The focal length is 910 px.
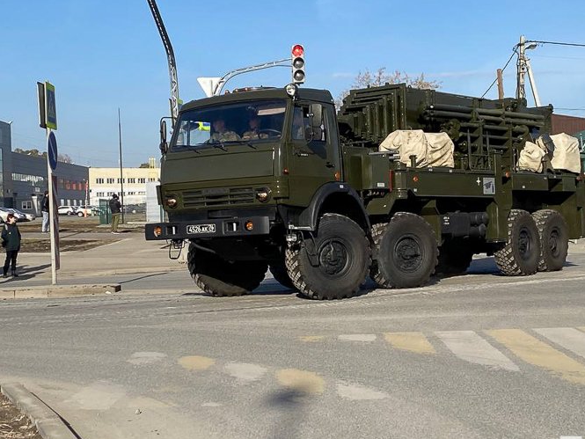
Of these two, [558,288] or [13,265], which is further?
[13,265]

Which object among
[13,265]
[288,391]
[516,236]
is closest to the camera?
[288,391]

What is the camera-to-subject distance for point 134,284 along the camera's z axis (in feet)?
61.3

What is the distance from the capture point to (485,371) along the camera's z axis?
25.0ft

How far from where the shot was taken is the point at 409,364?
802 cm

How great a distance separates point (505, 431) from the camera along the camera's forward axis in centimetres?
567

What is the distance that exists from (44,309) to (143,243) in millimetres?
21386

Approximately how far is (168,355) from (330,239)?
4.58m

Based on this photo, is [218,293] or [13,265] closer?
[218,293]

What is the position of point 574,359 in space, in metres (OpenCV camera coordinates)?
(2.52, 1.25, 8.02)

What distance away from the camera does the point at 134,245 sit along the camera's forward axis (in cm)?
3373

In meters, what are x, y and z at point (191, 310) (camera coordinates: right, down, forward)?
(-1.38, 1.26, 12.52)

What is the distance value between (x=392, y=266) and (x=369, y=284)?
1890 mm

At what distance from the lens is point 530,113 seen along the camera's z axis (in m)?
17.9

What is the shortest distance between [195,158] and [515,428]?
26.1 feet

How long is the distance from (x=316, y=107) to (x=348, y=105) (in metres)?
2.71

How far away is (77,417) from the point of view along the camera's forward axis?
6.45 m

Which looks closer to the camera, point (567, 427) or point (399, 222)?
point (567, 427)

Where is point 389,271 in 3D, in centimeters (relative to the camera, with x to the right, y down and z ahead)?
(152, 81, 1416)

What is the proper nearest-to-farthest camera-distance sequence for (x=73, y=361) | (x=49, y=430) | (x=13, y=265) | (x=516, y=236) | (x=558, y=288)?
1. (x=49, y=430)
2. (x=73, y=361)
3. (x=558, y=288)
4. (x=516, y=236)
5. (x=13, y=265)

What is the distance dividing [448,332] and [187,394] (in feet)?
12.0

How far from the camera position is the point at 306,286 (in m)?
12.9

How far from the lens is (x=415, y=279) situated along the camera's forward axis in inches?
574
